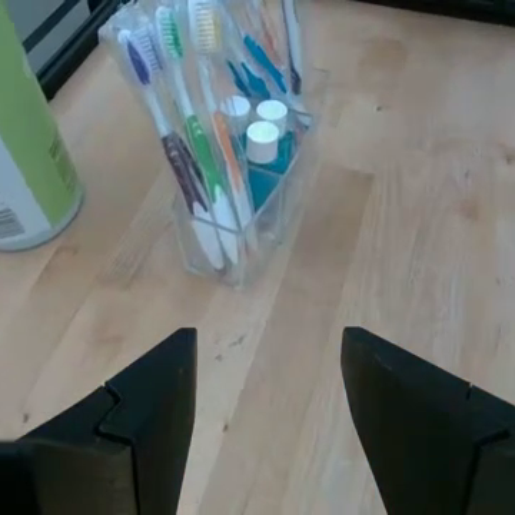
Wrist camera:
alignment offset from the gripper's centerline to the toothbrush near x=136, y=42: left by 5.8 cm and up by 8.2 cm
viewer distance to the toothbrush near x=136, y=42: 25.1 cm
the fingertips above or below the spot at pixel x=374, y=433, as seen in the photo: above
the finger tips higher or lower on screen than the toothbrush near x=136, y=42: lower
